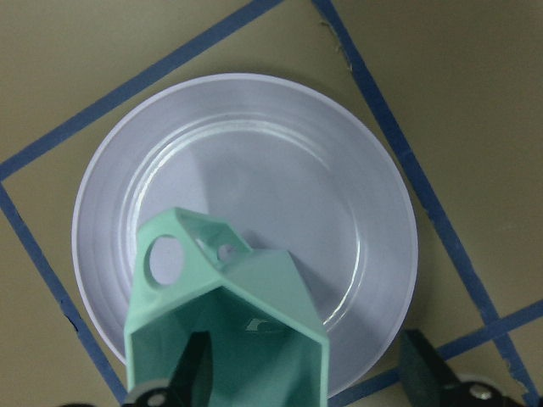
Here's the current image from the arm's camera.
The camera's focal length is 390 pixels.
### Compute the depth of the spot at pixel x=351, y=302 in camera coordinates. In centimeters, please. Reply in plain English.
Around 24.1 cm.

### The spot at pixel x=326, y=366 further away than the spot at pixel x=92, y=136? Write 1 for yes and 0 for no.
0

### Tell me how far into the scene the spot at pixel x=313, y=210 sits, measured from the camera. In centimeters, please. Reply in plain English.
Roughly 23.9 cm from the viewpoint.

### the depth at the spot at pixel x=299, y=69, in centimeters? Reply in plain English.
Roughly 23.3 cm from the viewpoint.

### Please report the distance between the lens and the spot at pixel x=334, y=299. In centimeters, please. Reply in plain English.
Approximately 24.3 cm.

